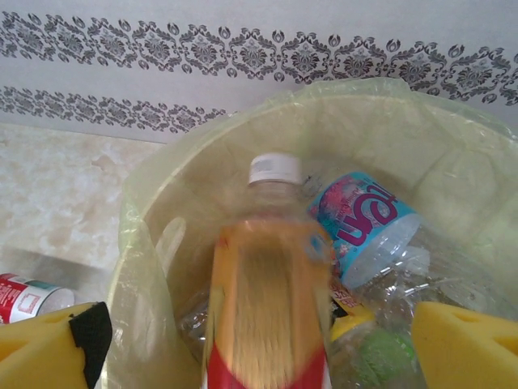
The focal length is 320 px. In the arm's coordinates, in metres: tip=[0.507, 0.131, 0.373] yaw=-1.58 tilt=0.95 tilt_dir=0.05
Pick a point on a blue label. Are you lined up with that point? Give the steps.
Blue label: pixel (364, 219)
Where the gripper would land if lowered vertically: (281, 359)
Offset right in the picture ≈ 0.058 m
Offset up in the picture ≈ 0.070 m
Picture right, in the arm's axes = (cos(yaw), sin(yaw)) = (cos(-1.58), sin(-1.58)) = (-0.009, -1.000)
Picture up, in the arm's axes = (-sin(yaw), cos(yaw)) = (1.000, -0.009)
Move = offset right × picture right + offset up × picture up = 0.058 × (-0.009, -1.000) + 0.070 × (1.000, -0.009) = (0.069, -0.059) m
Target = tip + move = (0.507, 0.131) + (0.069, -0.059) = (0.576, 0.072) m
Length of the move = √(0.069² + (-0.059)²) = 0.091 m
Lined up (within 0.02 m)? 0.091 ≥ 0.02, so no
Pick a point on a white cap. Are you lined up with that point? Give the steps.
White cap: pixel (275, 168)
Where the gripper would land if lowered vertically: (281, 359)
Offset right in the picture ≈ 0.004 m
Offset up in the picture ≈ 0.107 m
Picture right, in the arm's axes = (cos(yaw), sin(yaw)) = (cos(-1.58), sin(-1.58)) = (-0.009, -1.000)
Picture up, in the arm's axes = (-sin(yaw), cos(yaw)) = (1.000, -0.009)
Move = offset right × picture right + offset up × picture up = 0.004 × (-0.009, -1.000) + 0.107 × (1.000, -0.009) = (0.107, -0.005) m
Target = tip + move = (0.507, 0.131) + (0.107, -0.005) = (0.614, 0.126) m
Length of the move = √(0.107² + (-0.005)²) = 0.107 m
Lined up (within 0.02 m)? 0.107 ≥ 0.02, so no
